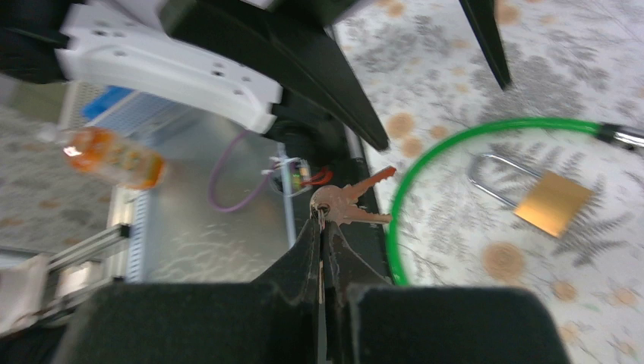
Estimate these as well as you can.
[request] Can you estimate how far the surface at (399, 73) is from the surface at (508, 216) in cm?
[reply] 25.8 centimetres
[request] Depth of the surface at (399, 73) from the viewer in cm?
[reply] 48.8 centimetres
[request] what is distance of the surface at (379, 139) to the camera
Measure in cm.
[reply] 17.6 centimetres
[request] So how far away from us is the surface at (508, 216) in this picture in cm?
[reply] 35.3 centimetres
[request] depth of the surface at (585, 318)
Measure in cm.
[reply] 29.4 centimetres
